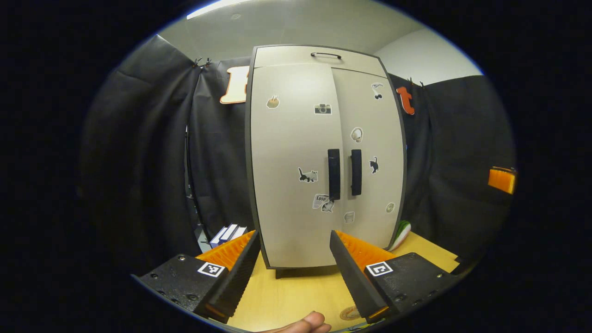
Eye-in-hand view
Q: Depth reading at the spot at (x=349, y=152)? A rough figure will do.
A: approximately 38 centimeters
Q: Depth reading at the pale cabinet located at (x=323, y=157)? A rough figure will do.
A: approximately 38 centimeters
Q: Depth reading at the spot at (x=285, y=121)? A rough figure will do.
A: approximately 36 centimeters
